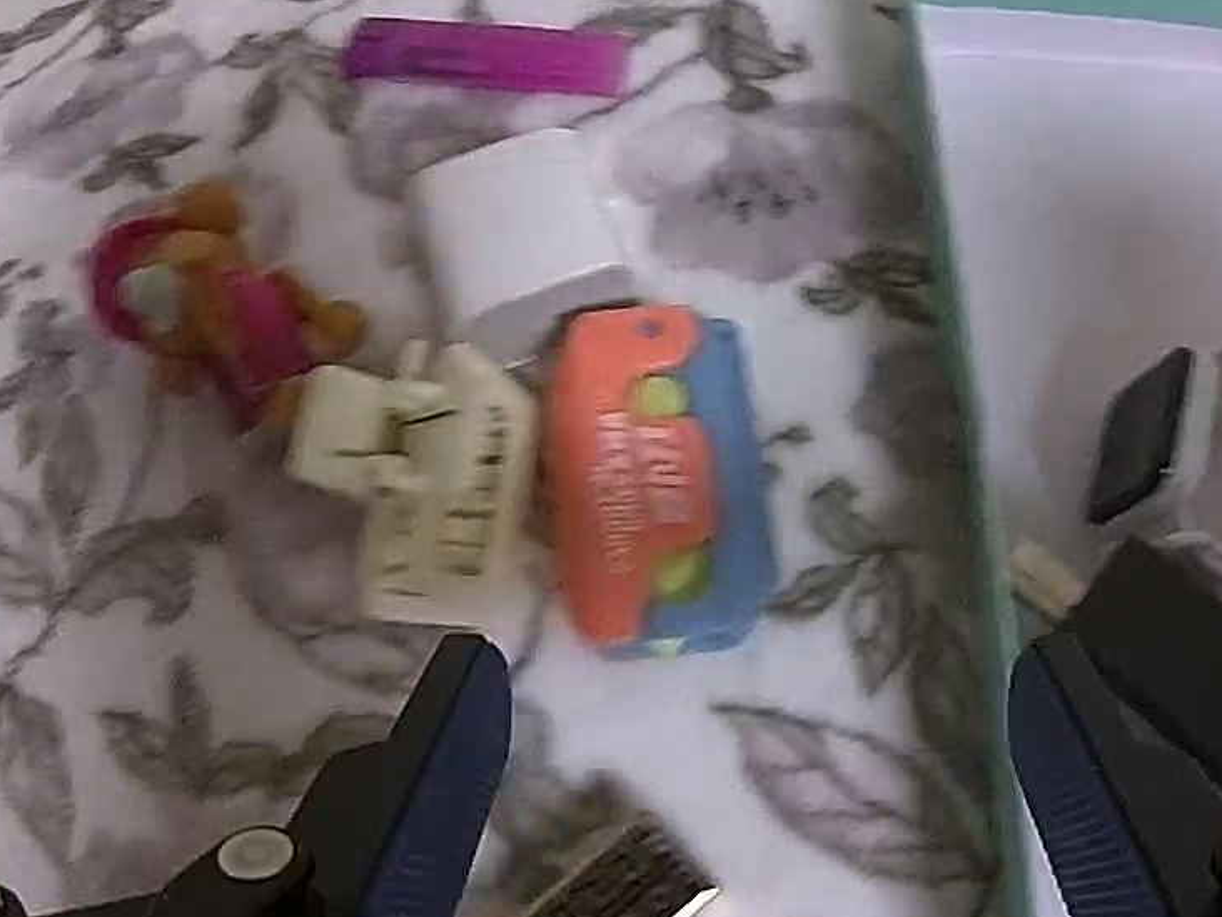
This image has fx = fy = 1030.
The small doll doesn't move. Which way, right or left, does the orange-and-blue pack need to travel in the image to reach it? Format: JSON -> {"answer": "left"}
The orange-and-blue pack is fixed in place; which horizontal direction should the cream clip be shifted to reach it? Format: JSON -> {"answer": "right"}
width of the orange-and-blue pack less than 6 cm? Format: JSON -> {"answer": true}
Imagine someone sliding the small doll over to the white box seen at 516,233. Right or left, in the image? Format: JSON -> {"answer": "right"}
